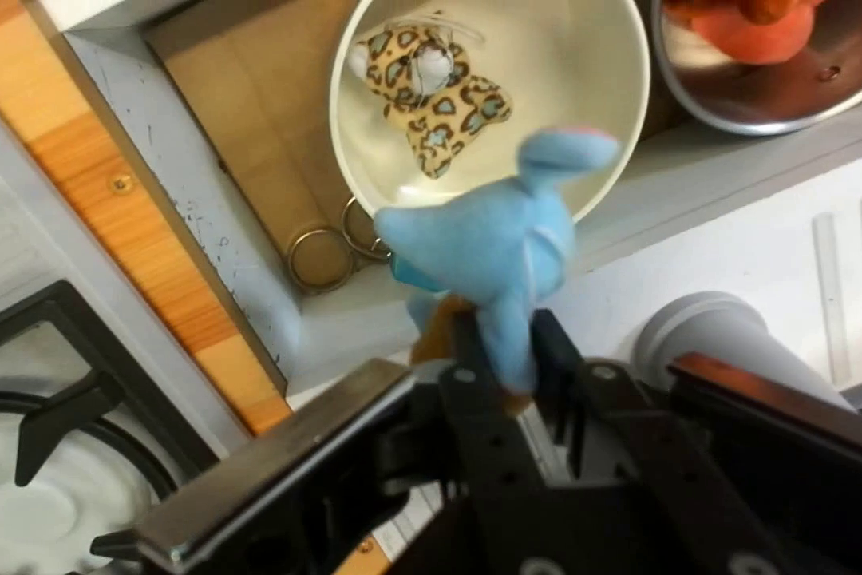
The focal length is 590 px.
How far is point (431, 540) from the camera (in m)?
0.085
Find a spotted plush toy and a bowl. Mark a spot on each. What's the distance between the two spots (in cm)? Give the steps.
Spotted plush toy: pixel (407, 61), depth ≈ 25.9 cm
Bowl: pixel (556, 49), depth ≈ 24.5 cm
Gap in the image plane ≈ 6.2 cm
Depth gap = 25.9 - 24.5 = 1.4 cm
Distance = sqrt(gap in the image plane^2 + depth gap^2) = sqrt(6.2^2 + 1.4^2) = 6.4 cm
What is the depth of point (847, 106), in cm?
24.3
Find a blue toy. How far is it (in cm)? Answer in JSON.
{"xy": [485, 244], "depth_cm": 15.3}
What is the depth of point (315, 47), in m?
0.259
